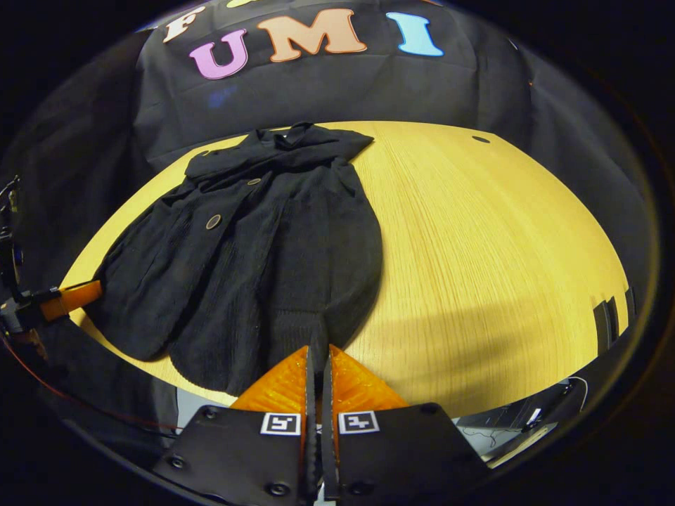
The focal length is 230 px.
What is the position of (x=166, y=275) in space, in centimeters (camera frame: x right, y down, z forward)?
(-18.6, 2.4, 20.2)

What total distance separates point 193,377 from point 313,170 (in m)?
0.339

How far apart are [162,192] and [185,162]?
23.3 centimetres

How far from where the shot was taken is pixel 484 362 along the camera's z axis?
12.2 centimetres

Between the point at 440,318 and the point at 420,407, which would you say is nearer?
the point at 420,407

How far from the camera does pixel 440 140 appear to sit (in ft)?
1.493

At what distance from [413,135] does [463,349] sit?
531 mm

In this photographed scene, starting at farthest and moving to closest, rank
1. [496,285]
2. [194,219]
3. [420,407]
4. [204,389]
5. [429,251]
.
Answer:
[194,219] > [429,251] > [496,285] > [204,389] > [420,407]

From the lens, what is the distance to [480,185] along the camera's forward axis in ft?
0.966

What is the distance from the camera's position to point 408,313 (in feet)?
0.526

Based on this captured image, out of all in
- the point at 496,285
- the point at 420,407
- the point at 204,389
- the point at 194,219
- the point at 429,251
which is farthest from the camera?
the point at 194,219

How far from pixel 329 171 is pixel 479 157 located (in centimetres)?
32.8

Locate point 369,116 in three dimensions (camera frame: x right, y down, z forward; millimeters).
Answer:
(133, -578, 717)

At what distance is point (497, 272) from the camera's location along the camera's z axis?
6.99 inches

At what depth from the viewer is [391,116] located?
2.292 feet

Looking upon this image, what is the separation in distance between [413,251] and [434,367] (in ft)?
0.383

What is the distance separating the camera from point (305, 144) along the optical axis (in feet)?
1.188

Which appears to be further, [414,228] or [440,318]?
[414,228]

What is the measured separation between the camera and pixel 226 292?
17.9 centimetres

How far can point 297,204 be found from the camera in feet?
0.884

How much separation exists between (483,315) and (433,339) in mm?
50

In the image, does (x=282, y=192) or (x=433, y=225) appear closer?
(x=433, y=225)

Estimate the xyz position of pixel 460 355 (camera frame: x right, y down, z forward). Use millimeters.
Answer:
(89, 77, 130)
